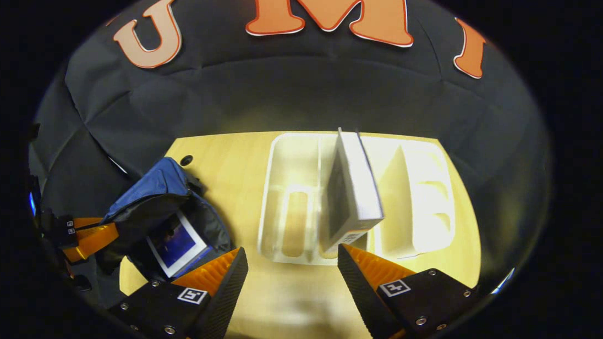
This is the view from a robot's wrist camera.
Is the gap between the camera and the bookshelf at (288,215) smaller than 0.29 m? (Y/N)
N
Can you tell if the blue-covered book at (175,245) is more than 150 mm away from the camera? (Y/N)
Y
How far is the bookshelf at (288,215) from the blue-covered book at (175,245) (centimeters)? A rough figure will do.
Best guess: 28 cm.
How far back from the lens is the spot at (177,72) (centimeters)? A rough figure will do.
Estimated at 33 cm.
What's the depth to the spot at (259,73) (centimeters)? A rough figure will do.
About 37 cm from the camera.
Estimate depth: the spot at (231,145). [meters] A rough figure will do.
The depth is 0.57 m.
